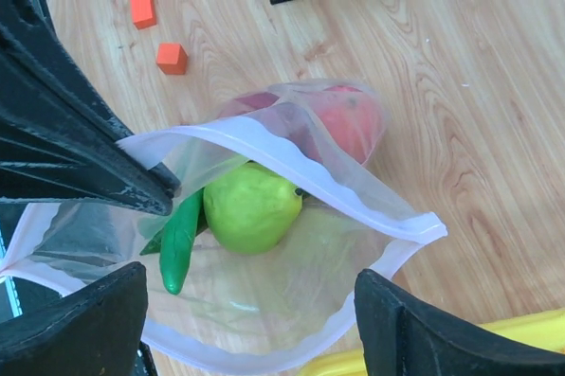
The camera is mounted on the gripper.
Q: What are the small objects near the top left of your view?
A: Small blocks
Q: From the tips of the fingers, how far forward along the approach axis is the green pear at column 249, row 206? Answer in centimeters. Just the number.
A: 11.2
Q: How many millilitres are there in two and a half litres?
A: 2,500 millilitres
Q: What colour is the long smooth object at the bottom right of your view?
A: Yellow
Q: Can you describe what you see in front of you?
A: An open, see-through bag with a pale rim lies on a wood-grain surface, with fruit- and vegetable-like items inside it. Black gripper parts reach in from the left and bottom, with one touching the bag's rim. A couple of small blocks and a long smooth object are also in view outside the bag.
